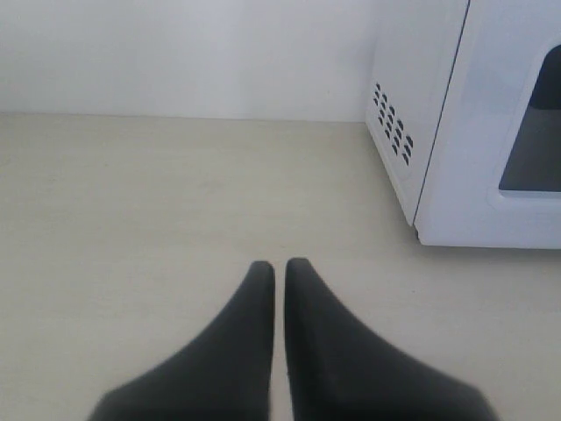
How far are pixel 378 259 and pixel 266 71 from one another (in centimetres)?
32.1

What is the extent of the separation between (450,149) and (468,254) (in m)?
0.126

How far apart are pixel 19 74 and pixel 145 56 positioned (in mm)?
178

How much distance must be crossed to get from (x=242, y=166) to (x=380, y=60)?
0.221 meters

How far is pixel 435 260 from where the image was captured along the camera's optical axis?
392mm

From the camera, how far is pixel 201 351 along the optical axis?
0.227 feet

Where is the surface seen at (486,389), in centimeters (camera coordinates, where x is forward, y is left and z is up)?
(28.7, -13.6, -13.1)

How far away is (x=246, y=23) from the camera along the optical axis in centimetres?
55.7

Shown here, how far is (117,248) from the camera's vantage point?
39.3 centimetres

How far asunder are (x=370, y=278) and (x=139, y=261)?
202mm

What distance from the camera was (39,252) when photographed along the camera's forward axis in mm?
385

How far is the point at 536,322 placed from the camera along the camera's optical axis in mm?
336

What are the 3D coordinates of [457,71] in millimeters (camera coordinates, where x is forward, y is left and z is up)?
(317, -130, 87)

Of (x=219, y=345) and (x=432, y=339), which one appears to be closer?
(x=219, y=345)

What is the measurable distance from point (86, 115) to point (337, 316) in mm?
626

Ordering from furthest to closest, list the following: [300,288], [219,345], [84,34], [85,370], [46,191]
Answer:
[84,34] → [46,191] → [85,370] → [300,288] → [219,345]

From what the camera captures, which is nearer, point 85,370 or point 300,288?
point 300,288

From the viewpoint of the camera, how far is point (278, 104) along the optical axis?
624mm

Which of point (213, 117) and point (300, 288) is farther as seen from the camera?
point (213, 117)

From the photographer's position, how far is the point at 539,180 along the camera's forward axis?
340 millimetres

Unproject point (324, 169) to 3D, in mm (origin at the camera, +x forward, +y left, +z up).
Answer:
(526, -56, 26)

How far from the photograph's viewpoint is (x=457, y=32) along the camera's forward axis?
0.316 metres

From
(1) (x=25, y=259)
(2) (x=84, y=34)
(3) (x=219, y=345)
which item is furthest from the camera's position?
(2) (x=84, y=34)
